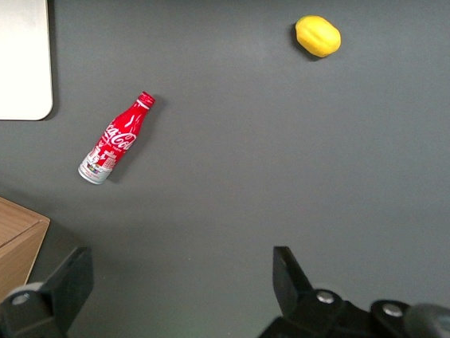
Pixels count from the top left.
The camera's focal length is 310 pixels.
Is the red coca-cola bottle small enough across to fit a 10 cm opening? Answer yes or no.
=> yes
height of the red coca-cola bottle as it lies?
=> 5.3 cm
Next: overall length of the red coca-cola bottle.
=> 18.6 cm
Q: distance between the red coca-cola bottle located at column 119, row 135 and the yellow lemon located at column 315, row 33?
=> 36.8 cm
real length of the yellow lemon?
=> 8.1 cm
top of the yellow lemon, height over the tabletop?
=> 5.0 cm
